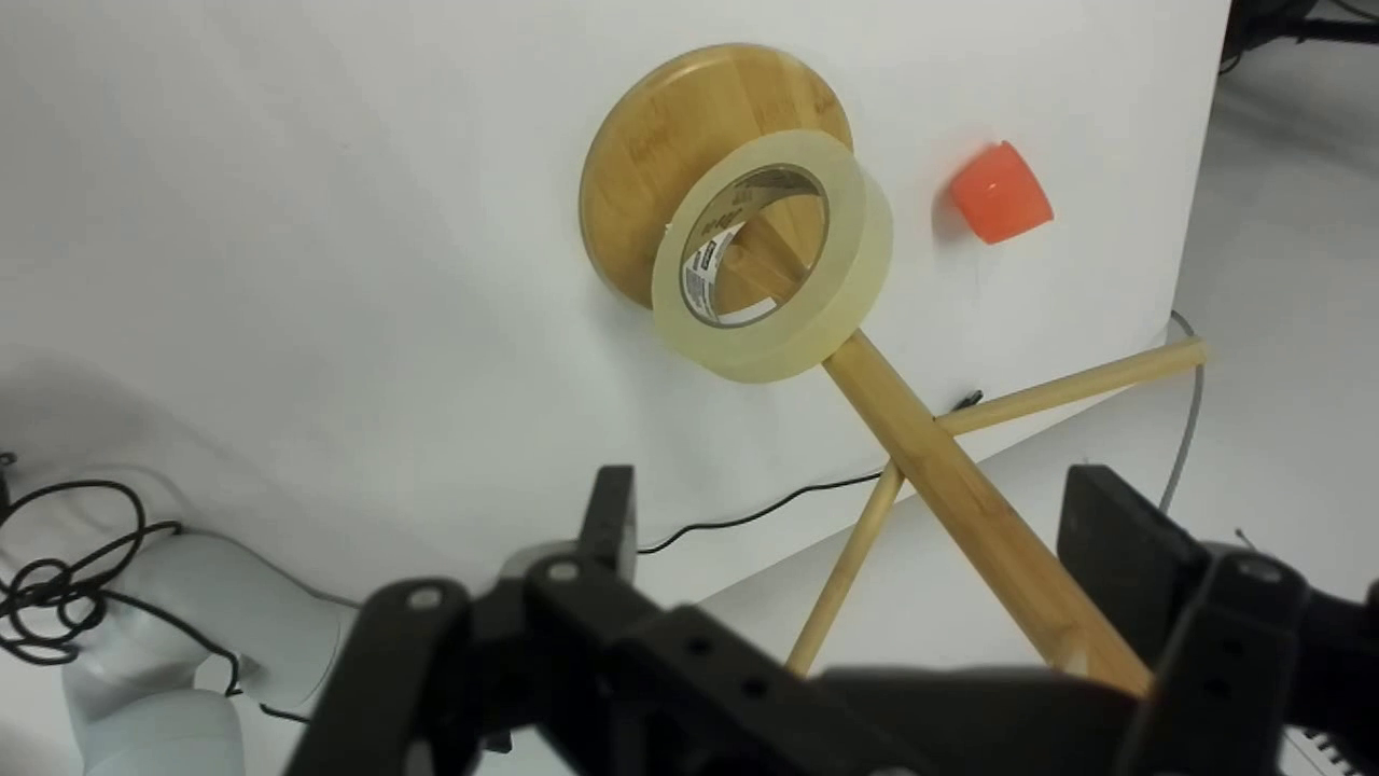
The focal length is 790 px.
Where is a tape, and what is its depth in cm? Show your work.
Pixel: (792, 163)
Opposite edges: (711, 370), (838, 143)
Span in pixels = √((838 - 711)² + (370 - 143)²) = 260 px
Real span ≈ 11.2 cm
Distance from the camera = focal length · real span / span in pixels = 790 · 11.2 / 260 = 34.0 cm
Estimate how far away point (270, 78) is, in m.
0.345
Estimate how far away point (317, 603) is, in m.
0.533
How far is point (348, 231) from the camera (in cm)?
40.0
